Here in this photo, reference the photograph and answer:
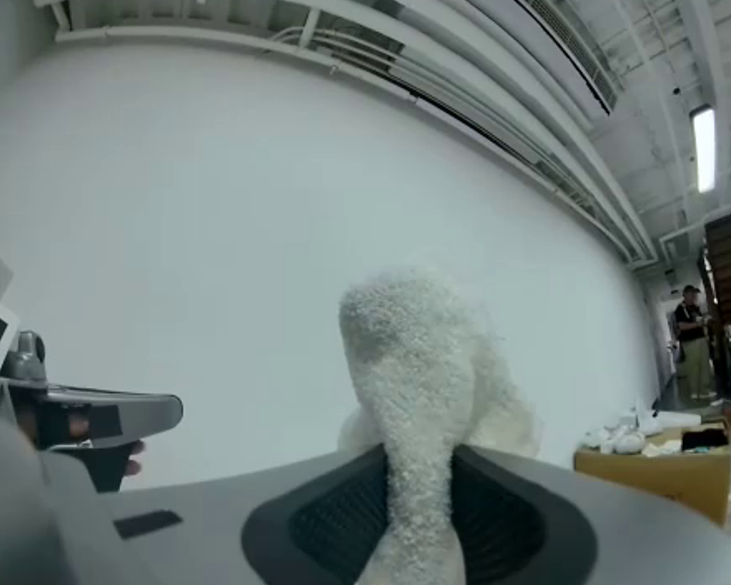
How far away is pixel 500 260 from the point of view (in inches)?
43.14

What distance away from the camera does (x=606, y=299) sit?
1653 millimetres

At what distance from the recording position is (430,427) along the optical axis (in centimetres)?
8.9

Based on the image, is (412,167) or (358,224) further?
(412,167)

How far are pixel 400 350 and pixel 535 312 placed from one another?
1.30 metres

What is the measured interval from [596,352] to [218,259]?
7.107ft

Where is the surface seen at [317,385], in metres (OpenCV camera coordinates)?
(-0.130, 0.236, 0.631)

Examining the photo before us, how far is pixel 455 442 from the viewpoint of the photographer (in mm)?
87

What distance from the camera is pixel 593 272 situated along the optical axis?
1662 mm

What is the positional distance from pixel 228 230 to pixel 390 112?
0.97 m

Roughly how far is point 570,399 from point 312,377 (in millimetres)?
1345

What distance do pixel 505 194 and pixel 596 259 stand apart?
146.5 cm

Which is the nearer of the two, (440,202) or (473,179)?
(440,202)

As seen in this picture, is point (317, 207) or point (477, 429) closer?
point (477, 429)

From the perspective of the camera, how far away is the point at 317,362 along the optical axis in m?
0.65

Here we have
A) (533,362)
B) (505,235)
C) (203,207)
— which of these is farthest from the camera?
(505,235)

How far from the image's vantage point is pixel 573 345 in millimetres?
1167

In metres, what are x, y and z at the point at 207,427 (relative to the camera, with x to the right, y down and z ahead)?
(-0.374, 0.290, 0.502)

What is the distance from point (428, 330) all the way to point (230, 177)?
0.84 metres

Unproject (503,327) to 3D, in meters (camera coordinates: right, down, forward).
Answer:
(0.584, 0.142, 0.959)

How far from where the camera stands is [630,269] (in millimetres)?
2480

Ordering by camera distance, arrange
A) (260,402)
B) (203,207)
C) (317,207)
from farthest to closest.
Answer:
(317,207) → (203,207) → (260,402)

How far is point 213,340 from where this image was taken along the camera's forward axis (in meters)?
0.57
